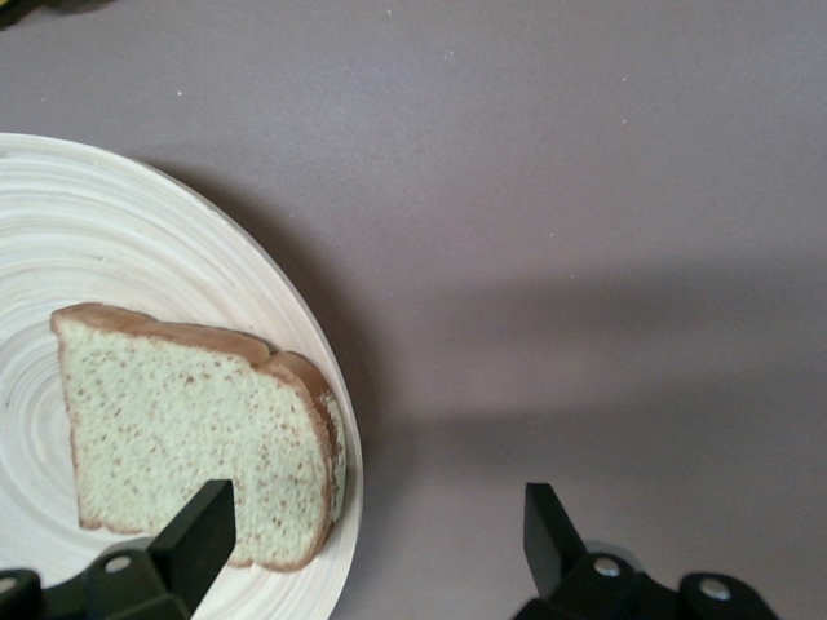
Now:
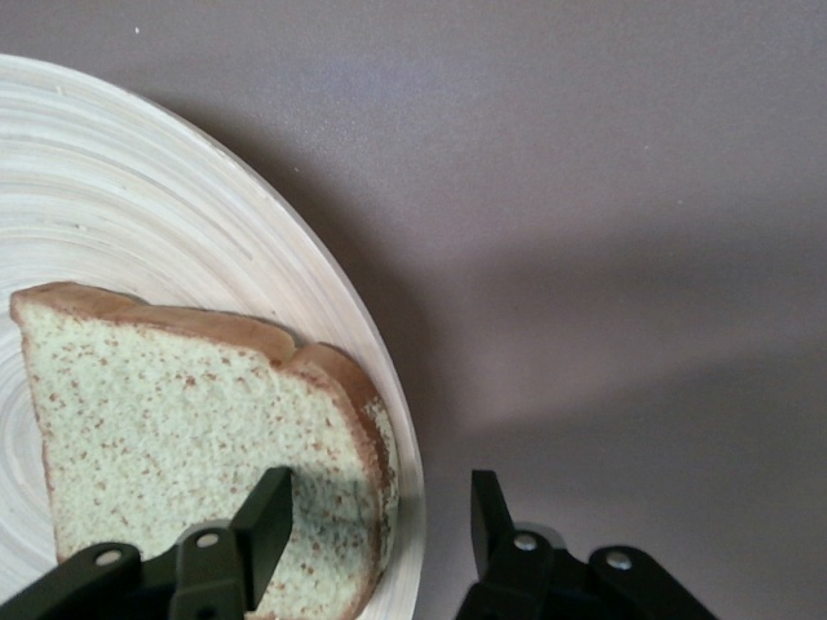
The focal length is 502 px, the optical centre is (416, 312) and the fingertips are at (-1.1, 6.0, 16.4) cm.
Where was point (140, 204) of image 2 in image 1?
[151, 244]
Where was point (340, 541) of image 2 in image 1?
[301, 498]
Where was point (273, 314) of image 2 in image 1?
[251, 328]
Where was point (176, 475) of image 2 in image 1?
[177, 452]
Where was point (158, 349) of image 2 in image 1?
[166, 355]
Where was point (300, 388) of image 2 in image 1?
[272, 383]
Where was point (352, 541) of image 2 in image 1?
[309, 497]
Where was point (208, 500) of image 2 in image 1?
[202, 471]
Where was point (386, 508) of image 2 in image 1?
[334, 471]
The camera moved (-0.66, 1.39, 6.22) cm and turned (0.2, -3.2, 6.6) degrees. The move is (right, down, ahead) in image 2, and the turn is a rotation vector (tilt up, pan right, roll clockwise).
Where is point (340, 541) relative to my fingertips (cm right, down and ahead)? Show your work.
Match in image 1: (301, 498)
Lens distortion: small
With the camera's turn undone = (301, 498) rotated by (-0.2, 3.2, -6.6) degrees = (352, 508)
Shift in y = 508 − 541 = -33 px
Pixels from centre = 508 − 312 = 196 px
Depth = (focal length × move down − pixels from centre × move ahead) / shift = (502 × 1.39 − 196 × 6.22) / (-33) = (697.78 − 1219.12) / (-33) = -521.34 / (-33) = 15.8 cm
Right of the camera = (x − centre x) × depth / focal length = (340 − 416) × 15.8 / 502 = -2.4 cm
Down from the camera = (y − centre y) × depth / focal length = (541 − 312) × 15.8 / 502 = 7.2 cm
Offset = (right, down, depth) − fingertips = (-2.4, 7.2, 15.8) − (-1.1, 6.0, 16.4) = (-1.3, 1.2, -0.6) cm
Between the fingers? maybe
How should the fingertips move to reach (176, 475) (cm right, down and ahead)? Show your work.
Match in image 1: (177, 452)
Lens distortion: small
With the camera's turn undone = (177, 452) rotated by (-0.2, 3.2, -6.6) degrees = (227, 475)
Shift in x = 227 − 176 = 51 px
Pixels from centre = 227 − 416 = -189 px
Depth = (focal length × move right − pixels from centre × move ahead) / shift = (502 × (-0.66) − (-189) × 6.22) / 51 = (-331.32 − (-1175.58)) / 51 = 844.26 / 51 = 16.6 cm
Right of the camera = (x − centre x) × depth / focal length = (176 − 416) × 16.6 / 502 = -7.9 cm
Down from the camera = (y − centre y) × depth / focal length = (475 − 312) × 16.6 / 502 = 5.4 cm
Offset = (right, down, depth) − fingertips = (-7.9, 5.4, 16.6) − (-1.1, 6.0, 16.4) = (-6.8, -0.6, 0.2) cm
Between the fingers? no
